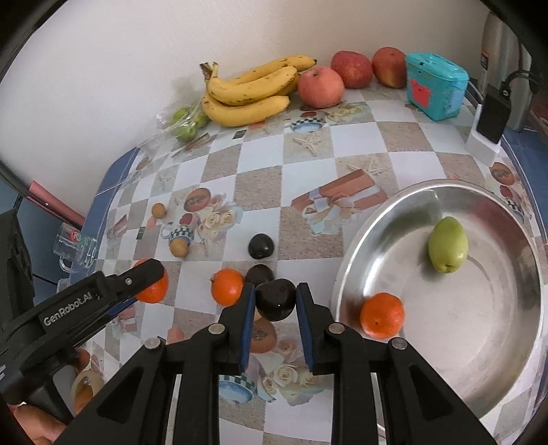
> i need the depth for the surface at (355, 193)
a: 59 mm
b: 381 mm
c: 205 mm
d: 110 mm
c: 205 mm
> What depth does the camera see the surface at (334, 304) at?
a: 143 mm
b: 1497 mm
c: 685 mm
d: 313 mm
a: 143 mm
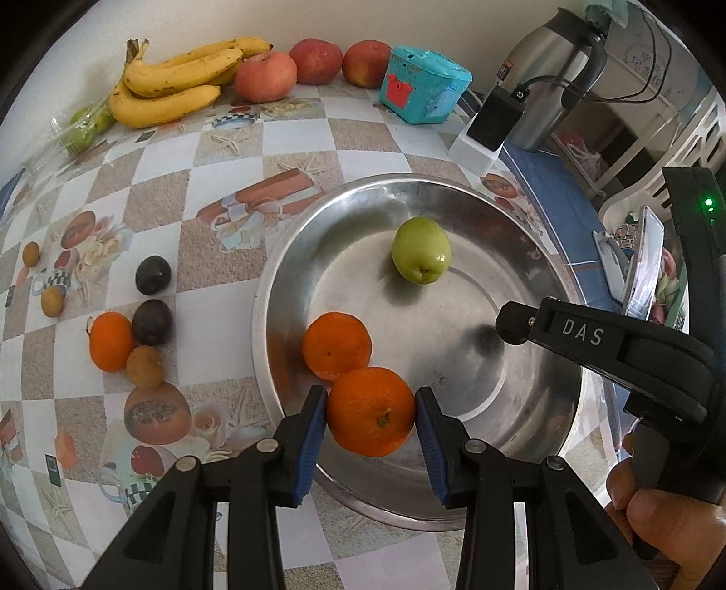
> i need the depth for the surface at (190, 121)
a: 1196 mm
b: 200 mm
c: 363 mm
d: 658 mm
b: 200 mm
> What depth does the camera see the surface at (414, 454) at?
a: 152 mm
b: 320 mm
a: 152 mm
